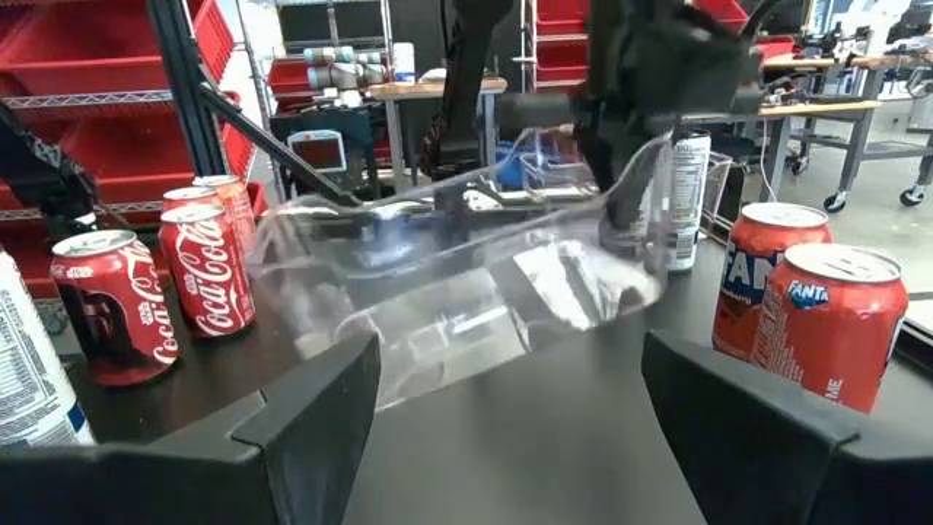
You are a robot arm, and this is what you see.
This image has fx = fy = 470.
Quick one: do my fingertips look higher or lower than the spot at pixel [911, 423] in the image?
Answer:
Higher
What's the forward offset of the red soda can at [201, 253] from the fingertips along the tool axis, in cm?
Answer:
About 31.1 centimeters
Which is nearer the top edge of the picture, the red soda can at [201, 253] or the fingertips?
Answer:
The red soda can at [201, 253]
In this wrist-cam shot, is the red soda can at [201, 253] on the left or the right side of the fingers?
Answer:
Left
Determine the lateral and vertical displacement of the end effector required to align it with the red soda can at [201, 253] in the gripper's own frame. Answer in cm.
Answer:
25.6 centimeters left and 8.5 centimeters down
